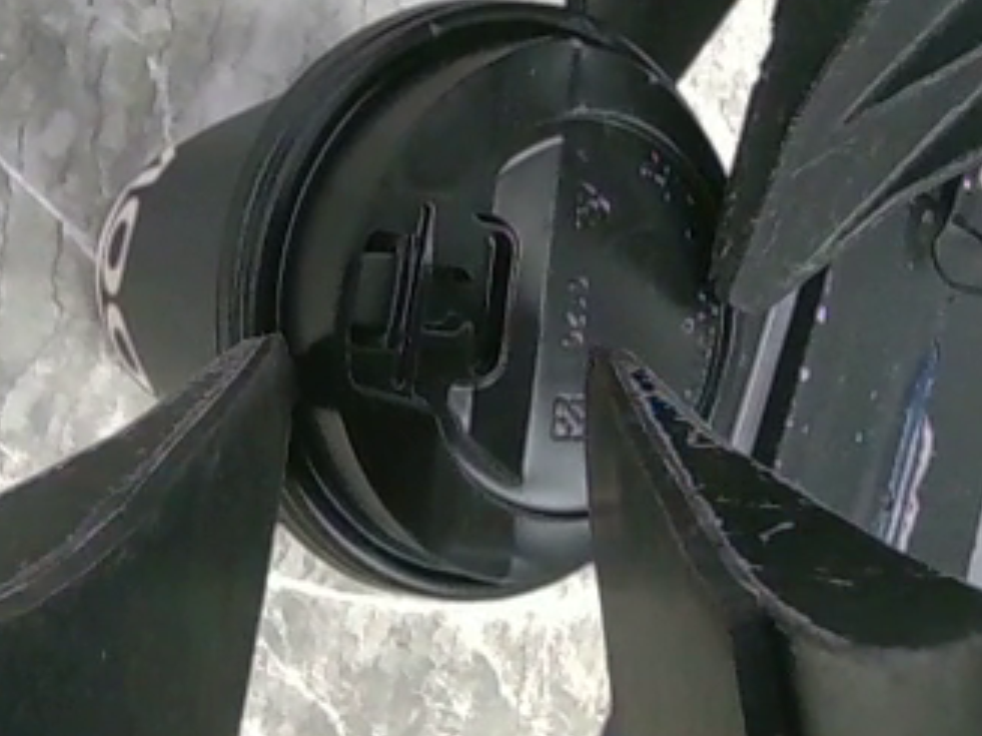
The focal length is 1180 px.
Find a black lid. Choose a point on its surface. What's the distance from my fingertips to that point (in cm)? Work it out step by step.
Where the fingertips would meet: at (432, 369), depth ≈ 14.9 cm
Black lid: at (506, 208), depth ≈ 16.5 cm
Forward = object depth - fingertip depth = 16.5 - 14.9 = 1.6 cm
Right of the fingertips ≈ 1.0 cm
Down from the fingertips ≈ -2.1 cm
Total distance = sqrt(forward^2 + right^2 + down^2) = sqrt(1.6^2 + 1.0^2 + (-2.1)^2) = 2.8 cm
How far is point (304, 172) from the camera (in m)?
0.156
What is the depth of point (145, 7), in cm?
25.6
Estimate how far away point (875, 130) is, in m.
0.164
